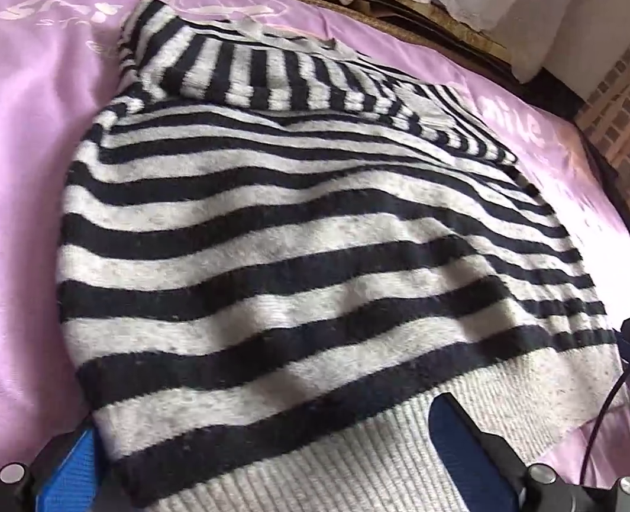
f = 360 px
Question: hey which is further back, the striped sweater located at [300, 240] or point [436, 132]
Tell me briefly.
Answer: Looks like point [436, 132].

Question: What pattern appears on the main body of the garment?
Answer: Black and off-white stripes

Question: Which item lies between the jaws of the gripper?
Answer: The lower edge of a knitted sweater lies between the gripper's open jaws.

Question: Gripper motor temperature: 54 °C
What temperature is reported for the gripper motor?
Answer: The reported gripper motor temperature is 54 °C.

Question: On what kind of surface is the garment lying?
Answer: The garment is lying on a pink fabric surface with white printed designs.

